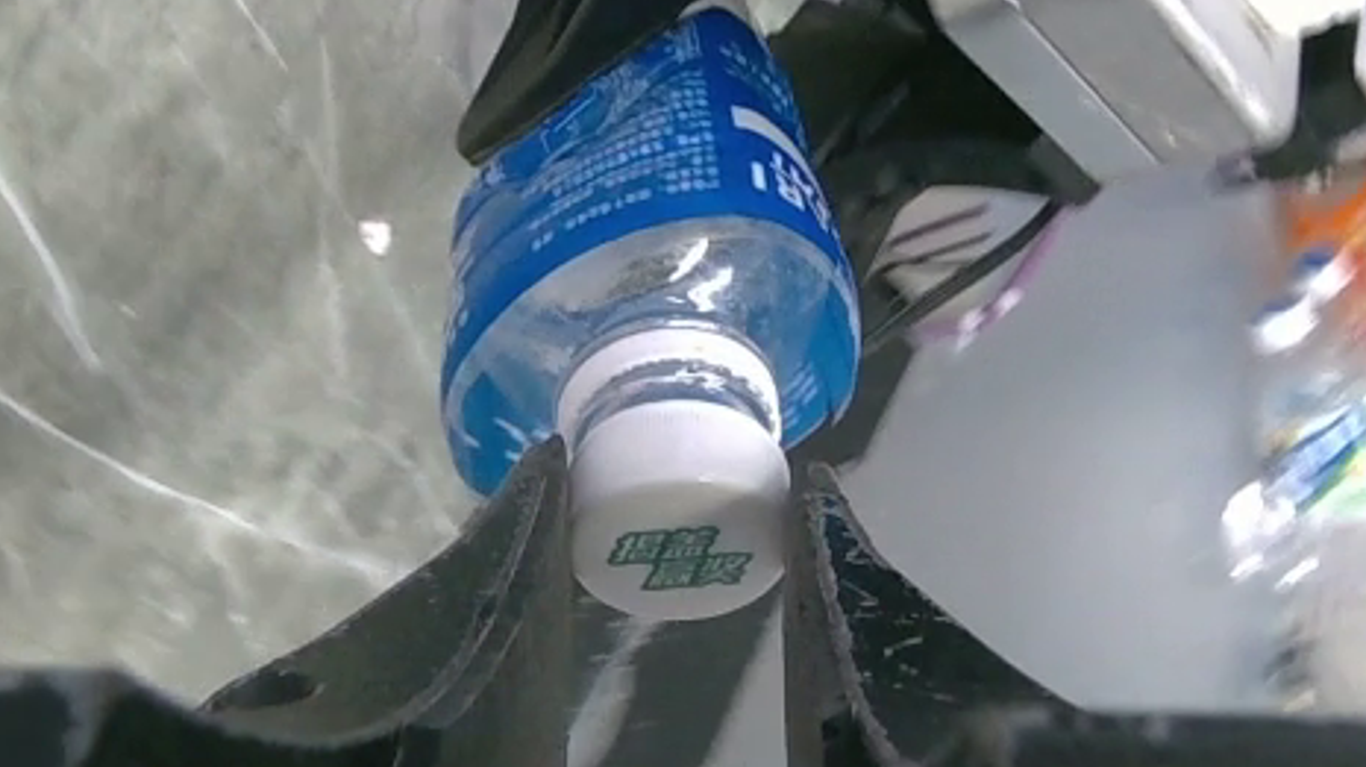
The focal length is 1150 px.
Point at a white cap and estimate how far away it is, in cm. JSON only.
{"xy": [677, 480], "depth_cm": 13.6}
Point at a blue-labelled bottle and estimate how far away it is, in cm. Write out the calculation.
Position in the image: (650, 274)
Opposite edges: (444, 398), (846, 266)
Span in pixels = √((846 - 444)² + (398 - 266)²) = 423 px
Physical span ≈ 6.4 cm
Distance = focal length · physical span / span in pixels = 1150 · 6.4 / 423 = 17.4 cm
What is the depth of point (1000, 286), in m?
0.526
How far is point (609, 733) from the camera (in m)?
0.353
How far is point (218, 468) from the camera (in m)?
0.286
